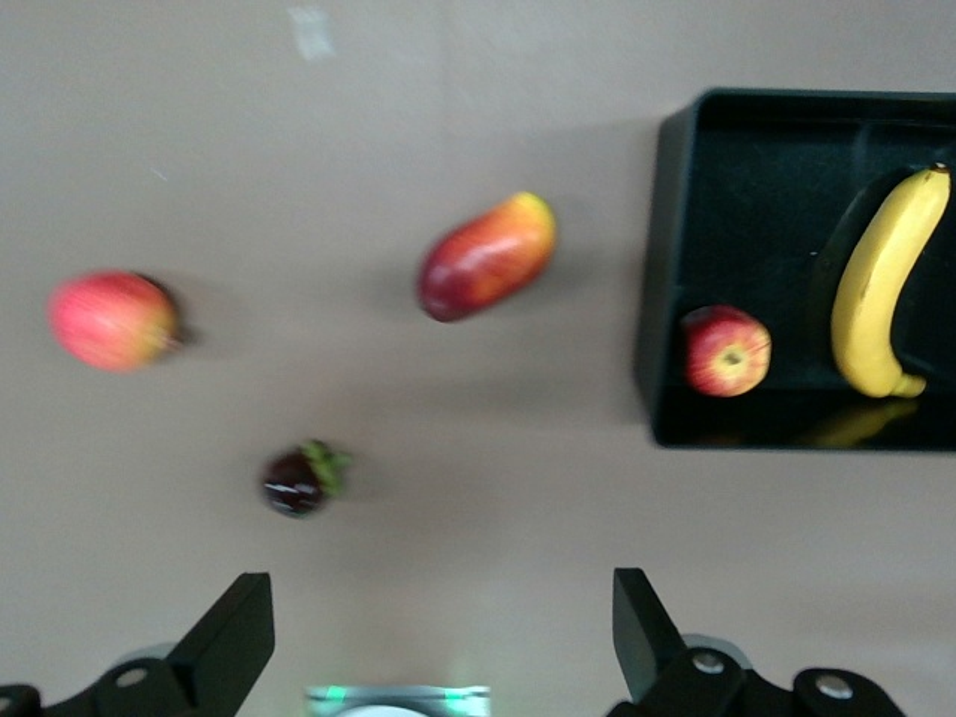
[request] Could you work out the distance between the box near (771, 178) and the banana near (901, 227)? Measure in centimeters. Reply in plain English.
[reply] Roughly 10.1 centimeters in a straight line.
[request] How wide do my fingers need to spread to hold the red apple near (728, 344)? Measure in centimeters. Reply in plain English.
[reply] My estimate is 6.3 centimeters.
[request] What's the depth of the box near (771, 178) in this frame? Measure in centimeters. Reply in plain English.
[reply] Looks like 44.6 centimeters.
